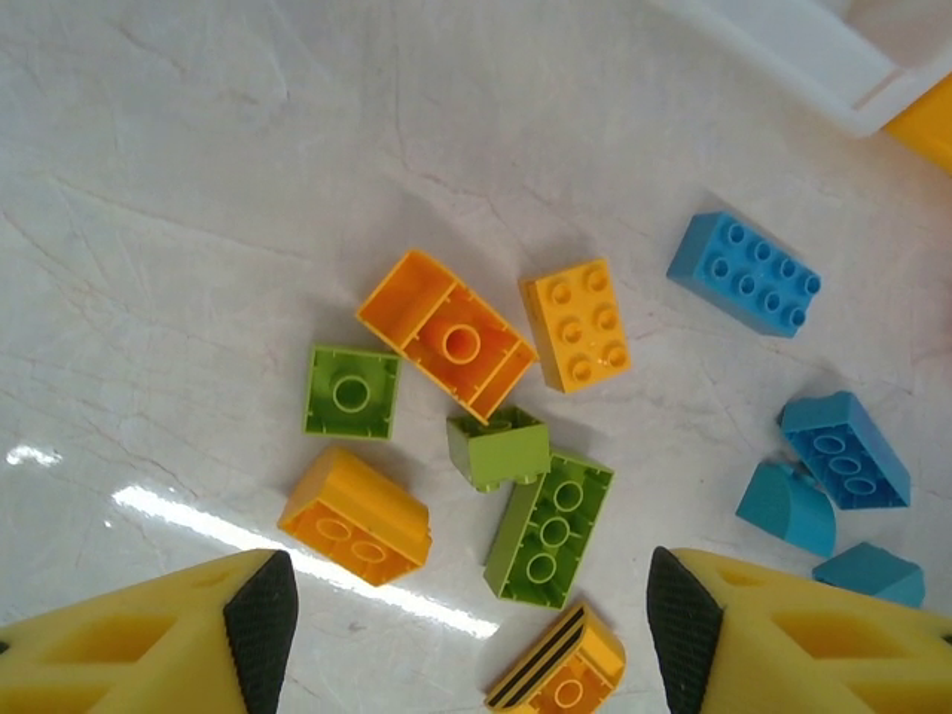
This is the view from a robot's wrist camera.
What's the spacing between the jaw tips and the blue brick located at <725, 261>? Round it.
20 centimetres
